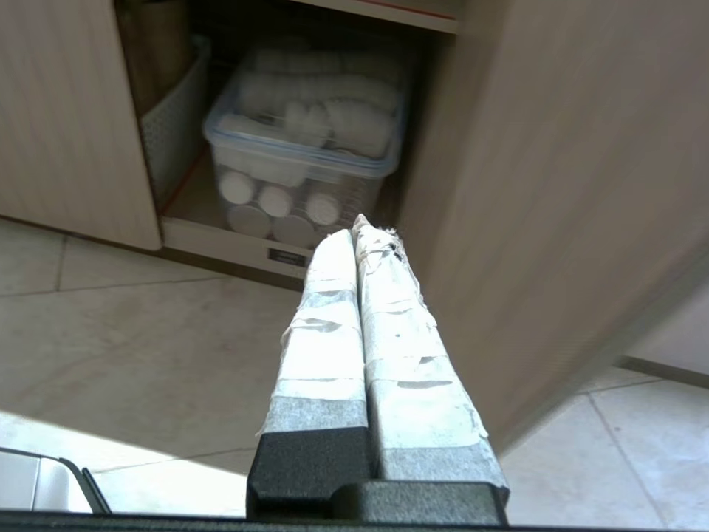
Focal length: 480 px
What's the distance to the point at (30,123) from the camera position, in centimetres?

67.6

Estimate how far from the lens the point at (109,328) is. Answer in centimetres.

79.7

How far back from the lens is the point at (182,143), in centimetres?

90.2

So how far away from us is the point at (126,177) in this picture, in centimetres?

73.0

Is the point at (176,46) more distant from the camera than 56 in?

No.

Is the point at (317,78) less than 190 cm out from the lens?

Yes.

